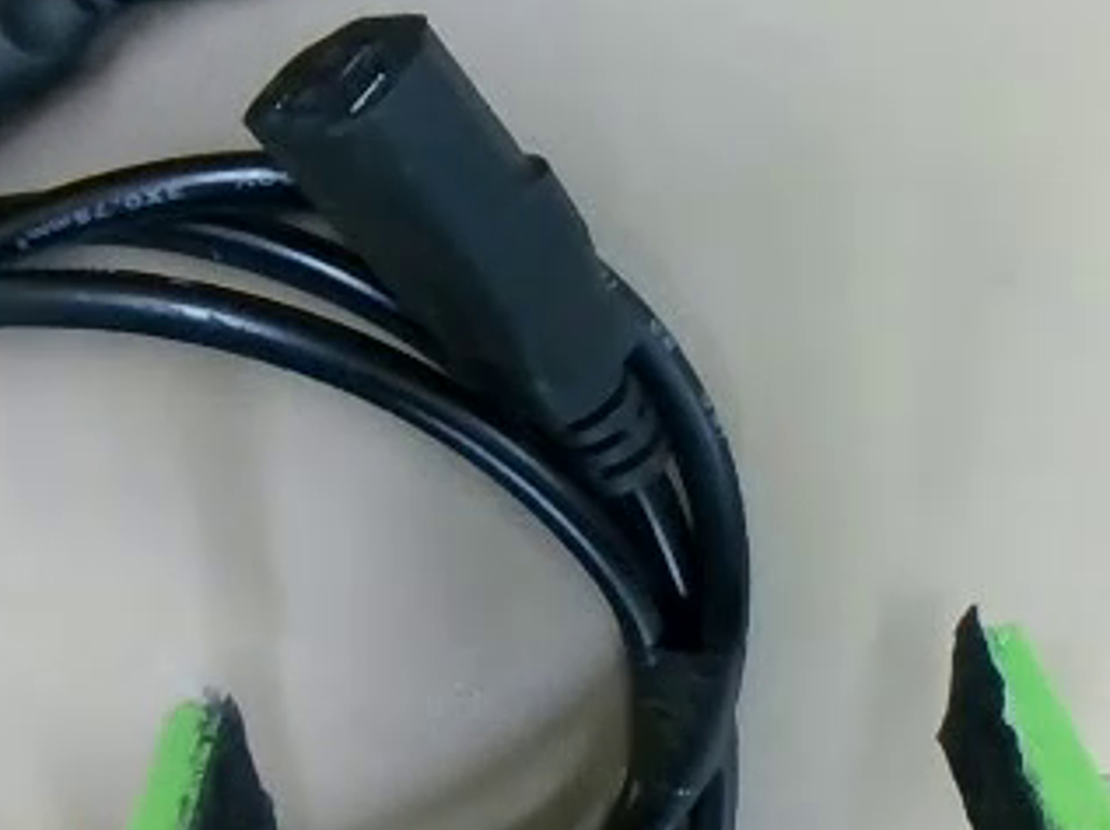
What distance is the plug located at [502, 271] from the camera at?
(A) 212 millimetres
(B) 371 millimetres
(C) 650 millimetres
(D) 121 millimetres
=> (D) 121 millimetres
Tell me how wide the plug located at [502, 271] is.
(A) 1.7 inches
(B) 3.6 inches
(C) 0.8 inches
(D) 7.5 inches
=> (C) 0.8 inches
